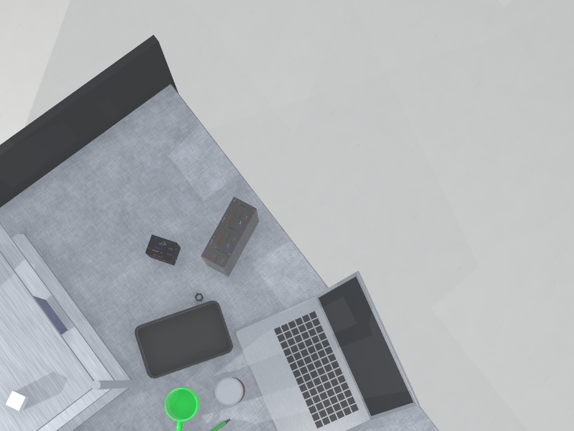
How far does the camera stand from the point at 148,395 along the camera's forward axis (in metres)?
2.350

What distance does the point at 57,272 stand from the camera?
7.877 feet

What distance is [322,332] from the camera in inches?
93.05

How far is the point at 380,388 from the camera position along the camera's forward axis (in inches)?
88.85

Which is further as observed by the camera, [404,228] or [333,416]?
[404,228]

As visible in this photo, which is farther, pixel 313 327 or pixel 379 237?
pixel 379 237

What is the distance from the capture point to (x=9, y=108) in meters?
3.104

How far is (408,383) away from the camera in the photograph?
216.9 centimetres

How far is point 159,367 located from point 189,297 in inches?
7.34

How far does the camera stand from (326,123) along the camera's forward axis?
10.152 ft

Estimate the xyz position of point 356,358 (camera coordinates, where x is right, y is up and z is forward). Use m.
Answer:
(0.167, -0.346, 2.306)

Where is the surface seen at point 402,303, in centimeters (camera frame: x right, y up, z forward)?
(36.4, -27.6, 299.6)

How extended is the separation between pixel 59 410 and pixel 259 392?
61.2 centimetres

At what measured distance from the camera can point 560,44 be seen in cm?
313.9

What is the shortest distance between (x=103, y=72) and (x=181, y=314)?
628 millimetres

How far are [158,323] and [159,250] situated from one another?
193 millimetres
